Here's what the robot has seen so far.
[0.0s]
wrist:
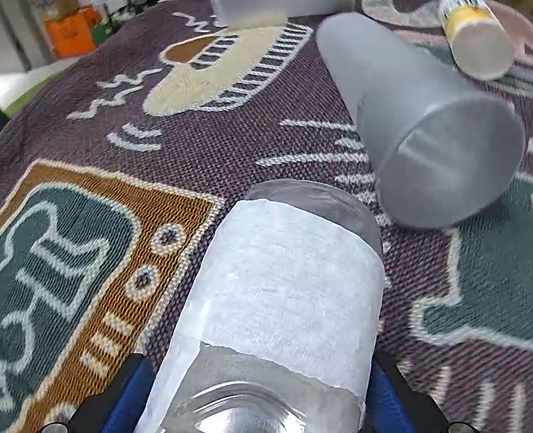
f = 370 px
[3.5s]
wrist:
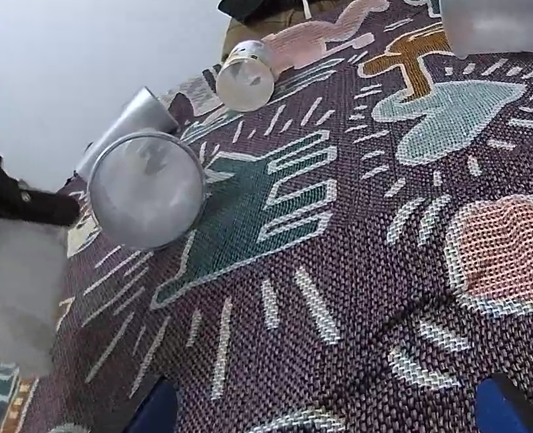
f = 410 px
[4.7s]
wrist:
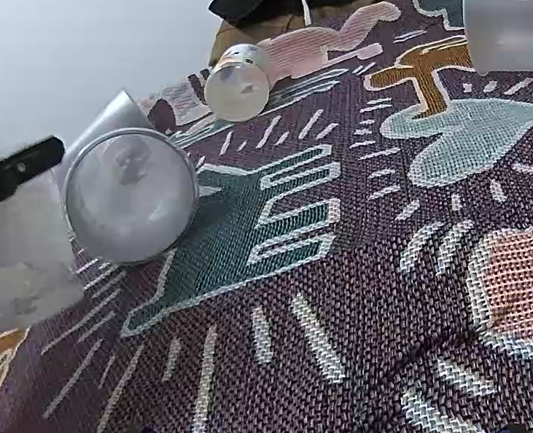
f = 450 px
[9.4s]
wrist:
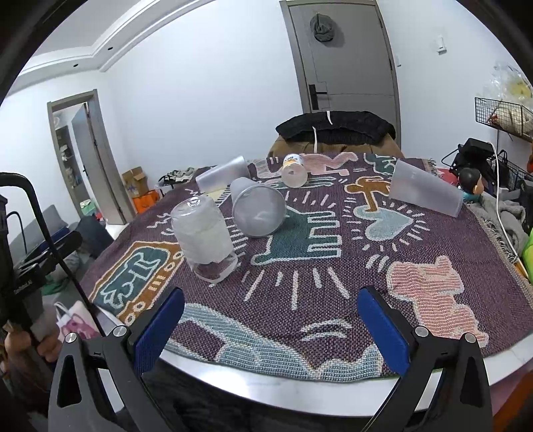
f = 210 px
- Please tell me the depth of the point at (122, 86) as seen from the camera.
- 1.594 meters
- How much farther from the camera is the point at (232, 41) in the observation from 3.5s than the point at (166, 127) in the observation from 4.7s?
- 0.181 meters
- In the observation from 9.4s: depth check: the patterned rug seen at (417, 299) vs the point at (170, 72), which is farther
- the point at (170, 72)
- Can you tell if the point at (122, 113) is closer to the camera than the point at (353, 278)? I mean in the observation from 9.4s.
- no
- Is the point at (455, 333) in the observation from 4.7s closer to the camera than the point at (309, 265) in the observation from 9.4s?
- yes
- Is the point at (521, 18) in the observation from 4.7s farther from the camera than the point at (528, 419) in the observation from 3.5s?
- yes
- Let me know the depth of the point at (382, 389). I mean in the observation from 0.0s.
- 0.090 meters
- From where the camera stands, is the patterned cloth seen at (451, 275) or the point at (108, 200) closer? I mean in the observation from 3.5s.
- the patterned cloth seen at (451, 275)
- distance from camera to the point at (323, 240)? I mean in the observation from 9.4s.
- 0.301 meters
